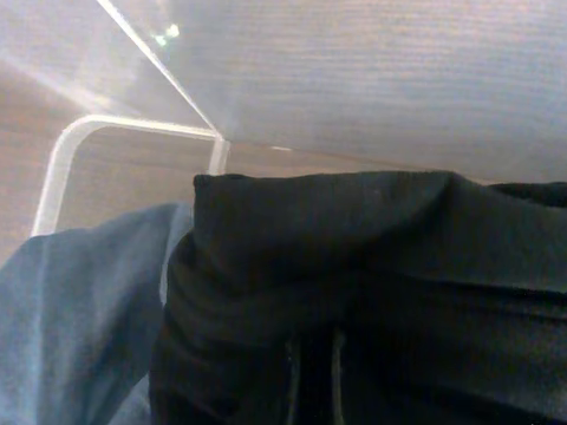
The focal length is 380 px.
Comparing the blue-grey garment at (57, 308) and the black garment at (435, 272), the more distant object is the blue-grey garment.
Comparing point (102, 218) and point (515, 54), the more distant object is point (102, 218).
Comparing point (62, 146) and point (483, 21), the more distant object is point (62, 146).
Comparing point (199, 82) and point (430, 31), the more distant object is point (199, 82).
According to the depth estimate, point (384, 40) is 14.7 centimeters from the camera.
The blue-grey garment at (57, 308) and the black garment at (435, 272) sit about 10.4 centimeters from each other.
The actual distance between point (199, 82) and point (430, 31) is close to 9.6 centimeters.
